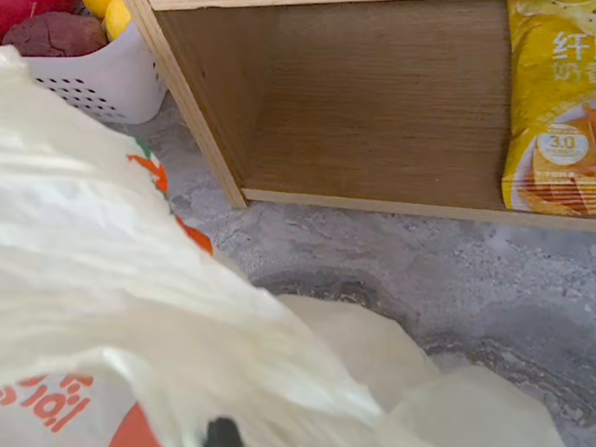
Determine the distance from the surface at (x=345, y=90) to the surface at (x=478, y=75). Use inches. No need to be exact. Number only.
3
How far apart, point to point, are the surface at (x=226, y=194) and the surface at (x=324, y=61)? Use inches. No need to be exact. Number only.
4
Is the surface at (x=285, y=255) nearer than 22 inches to the camera or not? Write 1 for yes and 0 for no.
1
Looking at this photo, what's the depth of the surface at (x=324, y=61)? Use inches. No need to be exact. Number only.
15
What's the distance from my viewpoint to the surface at (x=478, y=75)? Use inches. No need to be exact. Number only.
14
